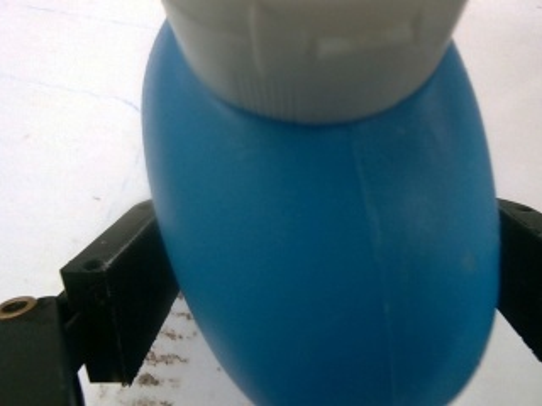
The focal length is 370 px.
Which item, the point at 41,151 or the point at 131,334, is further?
the point at 41,151

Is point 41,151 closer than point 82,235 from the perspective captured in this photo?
No

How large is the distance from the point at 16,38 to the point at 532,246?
14.28 inches

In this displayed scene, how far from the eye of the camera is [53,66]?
282 mm

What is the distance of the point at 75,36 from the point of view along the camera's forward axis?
0.294m

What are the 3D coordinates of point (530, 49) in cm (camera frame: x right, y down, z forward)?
(19.9, -11.8, 26.9)

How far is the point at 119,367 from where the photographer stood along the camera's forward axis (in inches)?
2.84

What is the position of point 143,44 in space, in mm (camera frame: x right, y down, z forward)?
(-98, -122, 287)

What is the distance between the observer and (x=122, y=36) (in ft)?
0.955

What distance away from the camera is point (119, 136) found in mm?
253

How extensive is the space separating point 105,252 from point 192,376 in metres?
0.141

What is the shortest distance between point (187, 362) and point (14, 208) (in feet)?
0.481

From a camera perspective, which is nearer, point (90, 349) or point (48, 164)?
point (90, 349)

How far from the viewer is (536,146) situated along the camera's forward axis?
0.233 m

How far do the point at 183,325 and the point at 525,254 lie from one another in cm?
16.9

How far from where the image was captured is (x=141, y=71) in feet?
0.903

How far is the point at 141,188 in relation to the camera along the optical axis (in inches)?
9.28
